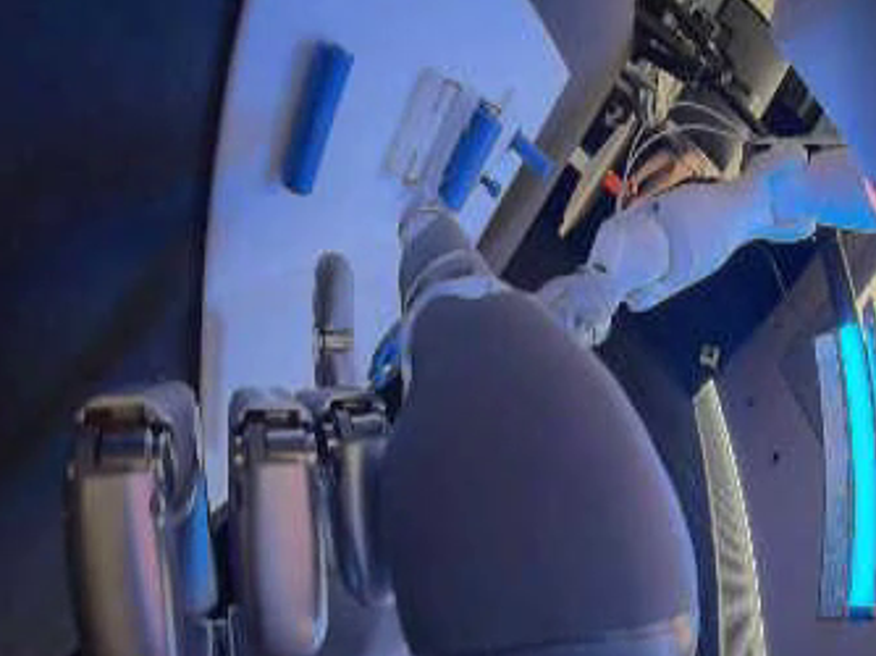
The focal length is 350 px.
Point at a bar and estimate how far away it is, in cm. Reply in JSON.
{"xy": [321, 116], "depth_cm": 12.3}
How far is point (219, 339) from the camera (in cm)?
17.6
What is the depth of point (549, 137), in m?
0.443
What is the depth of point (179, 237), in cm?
12.5
